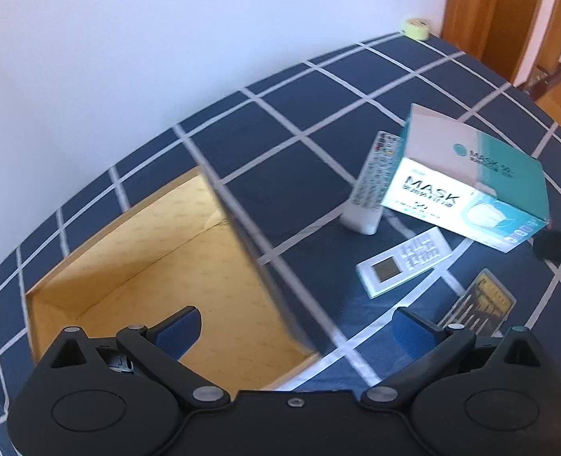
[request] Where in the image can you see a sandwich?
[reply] Not found.
[request] Can the camera see the open cardboard box right now? Yes or no?
[reply] Yes.
